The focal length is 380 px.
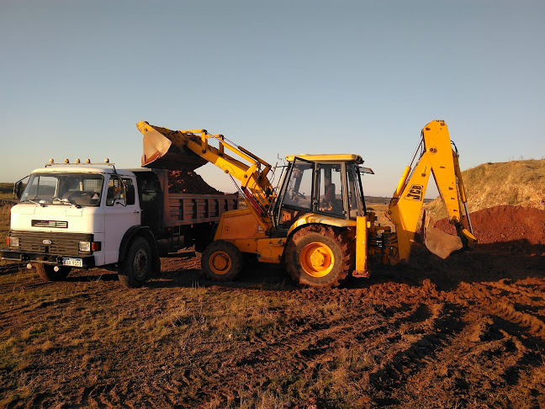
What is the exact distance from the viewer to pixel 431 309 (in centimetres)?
742

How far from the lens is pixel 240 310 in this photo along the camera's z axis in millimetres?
6914

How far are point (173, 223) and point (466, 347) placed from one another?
6.92m

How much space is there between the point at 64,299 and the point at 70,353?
2.79 meters

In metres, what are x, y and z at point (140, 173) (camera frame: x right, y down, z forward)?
(-3.34, -0.77, 9.58)

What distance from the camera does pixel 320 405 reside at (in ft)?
12.6

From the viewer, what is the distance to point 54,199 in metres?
7.74

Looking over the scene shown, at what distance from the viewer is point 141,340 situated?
5.46m

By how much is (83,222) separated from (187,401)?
469 centimetres

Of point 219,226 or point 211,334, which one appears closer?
point 211,334

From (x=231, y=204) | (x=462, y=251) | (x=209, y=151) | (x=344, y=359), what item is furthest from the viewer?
(x=231, y=204)

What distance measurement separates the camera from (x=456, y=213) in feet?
28.5

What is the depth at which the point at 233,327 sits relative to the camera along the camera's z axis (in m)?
5.92

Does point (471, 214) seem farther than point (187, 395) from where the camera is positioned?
Yes

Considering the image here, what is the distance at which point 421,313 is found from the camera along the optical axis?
715 cm

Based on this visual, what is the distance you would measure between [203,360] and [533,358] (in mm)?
4491

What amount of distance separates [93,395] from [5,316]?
137 inches

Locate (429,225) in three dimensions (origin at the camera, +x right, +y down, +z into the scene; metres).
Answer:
(3.73, 0.51, 9.04)

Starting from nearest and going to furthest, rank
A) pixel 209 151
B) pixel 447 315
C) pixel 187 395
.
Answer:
pixel 187 395 < pixel 447 315 < pixel 209 151

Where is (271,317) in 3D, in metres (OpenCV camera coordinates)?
(-0.02, 1.91, 6.43)

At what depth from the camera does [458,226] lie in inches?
349

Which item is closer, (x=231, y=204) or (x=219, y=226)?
(x=219, y=226)

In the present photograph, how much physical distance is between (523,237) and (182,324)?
45.9 feet
